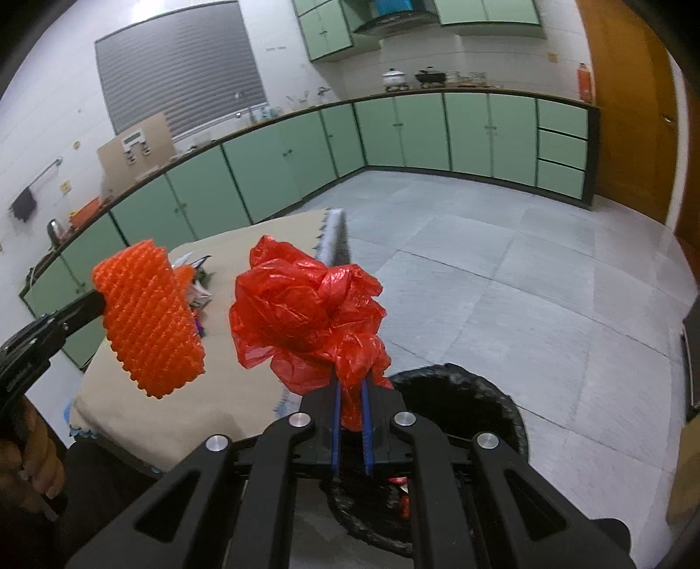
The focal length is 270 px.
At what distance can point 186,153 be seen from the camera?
134.4 centimetres

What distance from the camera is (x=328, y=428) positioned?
0.08 meters

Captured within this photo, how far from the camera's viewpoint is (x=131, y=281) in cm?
14.5

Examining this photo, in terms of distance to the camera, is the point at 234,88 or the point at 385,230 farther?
the point at 234,88

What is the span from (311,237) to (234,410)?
13.73 inches

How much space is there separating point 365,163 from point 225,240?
2.31m

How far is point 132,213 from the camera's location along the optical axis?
1206 mm

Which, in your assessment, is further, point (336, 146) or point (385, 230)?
point (336, 146)

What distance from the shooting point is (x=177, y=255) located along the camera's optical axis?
2.176 feet

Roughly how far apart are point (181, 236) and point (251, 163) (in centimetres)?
72.4

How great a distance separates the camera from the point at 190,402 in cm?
27.8

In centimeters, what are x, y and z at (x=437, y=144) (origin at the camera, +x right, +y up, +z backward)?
(72.3, 126.4, -187.4)

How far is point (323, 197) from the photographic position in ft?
7.17

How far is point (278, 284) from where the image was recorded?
12.1 centimetres

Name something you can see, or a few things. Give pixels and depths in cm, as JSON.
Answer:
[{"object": "crumpled red plastic bag", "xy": [306, 311], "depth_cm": 11.9}, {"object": "black trash bin", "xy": [481, 394], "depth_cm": 41.7}]

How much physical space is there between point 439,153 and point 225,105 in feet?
6.31

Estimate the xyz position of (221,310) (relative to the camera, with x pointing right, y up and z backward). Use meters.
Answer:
(-0.211, -0.020, -0.407)

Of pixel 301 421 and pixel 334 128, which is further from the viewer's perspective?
pixel 334 128
